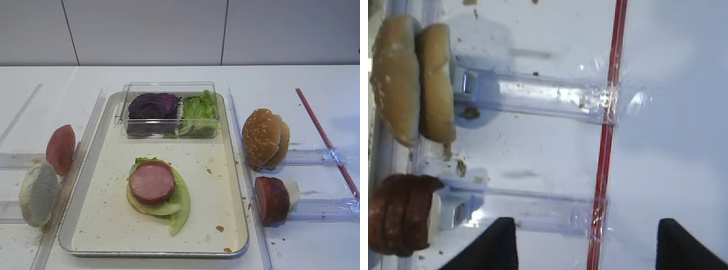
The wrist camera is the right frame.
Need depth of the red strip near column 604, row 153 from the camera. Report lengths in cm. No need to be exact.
31 cm
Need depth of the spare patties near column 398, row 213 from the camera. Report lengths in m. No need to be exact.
0.24 m
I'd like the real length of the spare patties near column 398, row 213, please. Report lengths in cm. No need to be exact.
6 cm
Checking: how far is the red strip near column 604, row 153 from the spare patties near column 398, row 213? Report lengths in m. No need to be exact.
0.17 m
